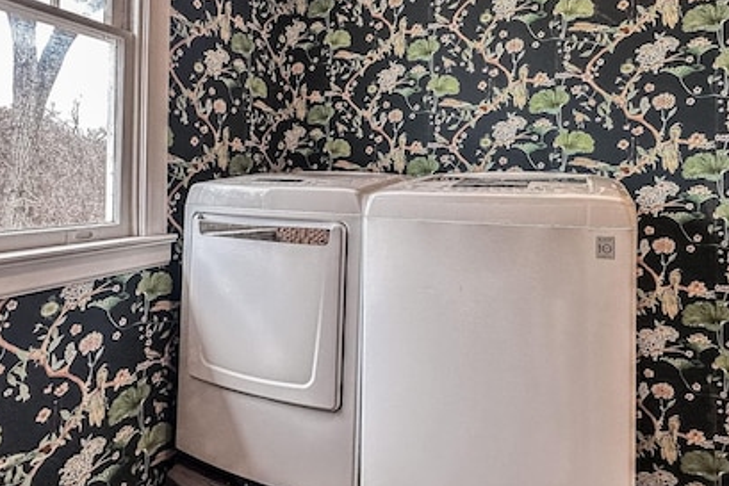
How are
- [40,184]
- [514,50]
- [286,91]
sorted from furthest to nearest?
[286,91]
[514,50]
[40,184]

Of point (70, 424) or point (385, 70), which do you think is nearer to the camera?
point (70, 424)

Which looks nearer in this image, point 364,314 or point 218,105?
point 364,314

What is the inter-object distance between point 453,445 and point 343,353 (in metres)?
0.35

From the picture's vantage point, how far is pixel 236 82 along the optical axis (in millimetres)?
1893

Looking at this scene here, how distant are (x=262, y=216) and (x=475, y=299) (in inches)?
25.2

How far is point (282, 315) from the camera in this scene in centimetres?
141

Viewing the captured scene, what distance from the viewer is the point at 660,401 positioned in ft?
5.39

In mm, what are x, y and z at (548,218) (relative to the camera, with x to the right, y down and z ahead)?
(410, -58, 1099)

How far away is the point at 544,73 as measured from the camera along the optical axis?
1.68 metres

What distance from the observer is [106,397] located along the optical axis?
1502mm

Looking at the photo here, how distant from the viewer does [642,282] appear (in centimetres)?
162

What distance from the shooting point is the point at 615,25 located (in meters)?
1.57

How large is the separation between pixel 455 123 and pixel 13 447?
1595 mm

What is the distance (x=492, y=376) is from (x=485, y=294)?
187 mm

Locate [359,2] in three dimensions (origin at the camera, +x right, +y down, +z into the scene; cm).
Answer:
(-2, -99, 198)

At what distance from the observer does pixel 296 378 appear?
140 cm

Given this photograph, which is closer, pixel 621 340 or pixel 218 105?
pixel 621 340

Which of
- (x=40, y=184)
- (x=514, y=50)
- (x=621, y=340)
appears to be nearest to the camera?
(x=621, y=340)

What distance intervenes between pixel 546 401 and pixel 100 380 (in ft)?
3.87

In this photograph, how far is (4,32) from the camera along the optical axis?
1.22 metres

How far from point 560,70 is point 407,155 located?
64cm

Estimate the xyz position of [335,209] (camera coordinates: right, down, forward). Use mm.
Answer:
(-73, -96, 1354)
